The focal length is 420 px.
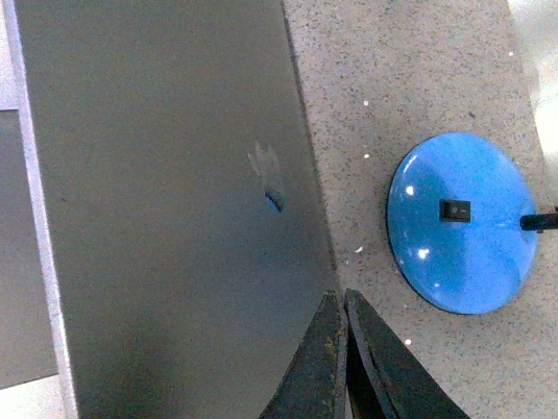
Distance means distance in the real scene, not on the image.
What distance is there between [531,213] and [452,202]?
9.0cm

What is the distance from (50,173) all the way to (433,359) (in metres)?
0.28

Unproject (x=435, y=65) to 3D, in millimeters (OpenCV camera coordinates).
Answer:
(130, -120, 337)

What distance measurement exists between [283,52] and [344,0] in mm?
82

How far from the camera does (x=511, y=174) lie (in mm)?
319

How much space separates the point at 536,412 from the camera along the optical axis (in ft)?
1.05

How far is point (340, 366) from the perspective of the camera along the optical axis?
7.3cm

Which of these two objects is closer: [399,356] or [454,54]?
[399,356]

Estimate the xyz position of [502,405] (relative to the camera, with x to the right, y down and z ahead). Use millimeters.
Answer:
(171, 151, 308)

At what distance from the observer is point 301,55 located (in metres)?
0.29

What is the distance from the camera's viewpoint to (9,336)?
0.21 m

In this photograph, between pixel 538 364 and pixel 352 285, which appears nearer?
pixel 352 285

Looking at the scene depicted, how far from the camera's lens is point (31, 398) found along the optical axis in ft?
0.68

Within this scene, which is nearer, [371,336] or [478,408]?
[371,336]

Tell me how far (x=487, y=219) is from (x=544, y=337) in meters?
0.13

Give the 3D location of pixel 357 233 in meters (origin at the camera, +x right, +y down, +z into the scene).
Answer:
(0.054, 0.017, 0.287)

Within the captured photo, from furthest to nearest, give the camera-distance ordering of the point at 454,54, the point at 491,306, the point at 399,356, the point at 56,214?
the point at 454,54 → the point at 491,306 → the point at 56,214 → the point at 399,356

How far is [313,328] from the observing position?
8.2cm

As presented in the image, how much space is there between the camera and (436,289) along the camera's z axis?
0.29 metres

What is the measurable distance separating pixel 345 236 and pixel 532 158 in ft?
0.68

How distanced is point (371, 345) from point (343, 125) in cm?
23.8

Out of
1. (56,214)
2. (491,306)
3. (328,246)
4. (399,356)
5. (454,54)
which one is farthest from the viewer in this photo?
(454,54)

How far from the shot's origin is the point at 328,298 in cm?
9.2
